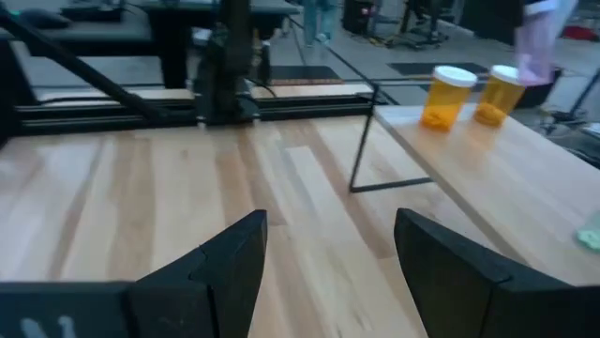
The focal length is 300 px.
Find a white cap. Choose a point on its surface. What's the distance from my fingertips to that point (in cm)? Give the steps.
Where the fingertips would meet: at (333, 222), depth ≈ 10.9 cm
White cap: at (459, 78), depth ≈ 32.9 cm
Forward = object depth - fingertip depth = 32.9 - 10.9 = 22.0 cm
Right of the fingertips ≈ 15.9 cm
Down from the fingertips ≈ -11.9 cm
Distance = √(forward² + right² + down²) = √(22.0² + 15.9² + (-11.9)²) = 29.6 cm
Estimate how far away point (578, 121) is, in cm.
280.6
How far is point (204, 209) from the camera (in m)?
0.42
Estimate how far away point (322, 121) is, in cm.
66.6
